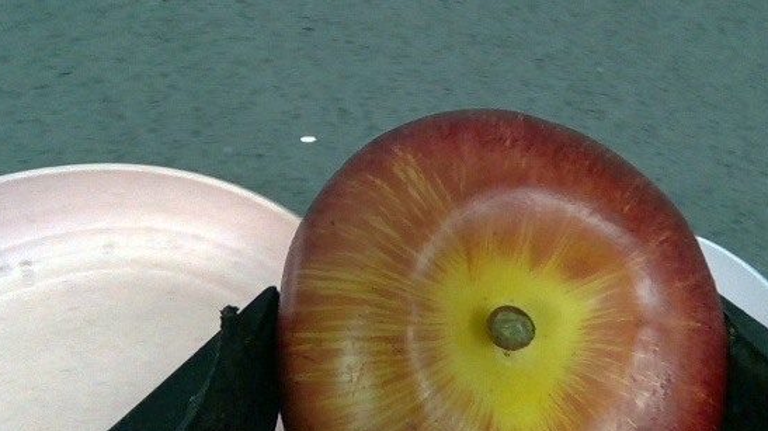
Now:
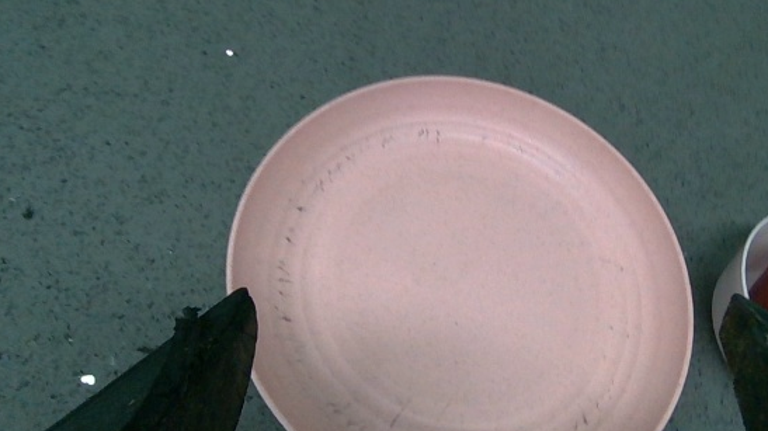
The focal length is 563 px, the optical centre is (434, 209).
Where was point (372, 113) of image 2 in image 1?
out of view
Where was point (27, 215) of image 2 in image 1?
out of view
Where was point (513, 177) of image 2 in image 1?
[154, 304]
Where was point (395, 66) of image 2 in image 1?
out of view
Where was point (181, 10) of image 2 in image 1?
out of view
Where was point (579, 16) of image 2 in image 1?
out of view
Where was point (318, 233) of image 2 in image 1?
out of view
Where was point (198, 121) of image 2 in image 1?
out of view
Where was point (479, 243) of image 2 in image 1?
out of view
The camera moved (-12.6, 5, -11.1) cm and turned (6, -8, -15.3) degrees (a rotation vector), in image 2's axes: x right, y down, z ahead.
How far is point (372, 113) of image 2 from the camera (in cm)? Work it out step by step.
Same point in image 1: out of view, so can't triangulate
Estimated depth ≈ 30.4 cm
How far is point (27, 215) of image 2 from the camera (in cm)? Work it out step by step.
Same point in image 1: out of view, so can't triangulate
Estimated depth ≈ 26.2 cm
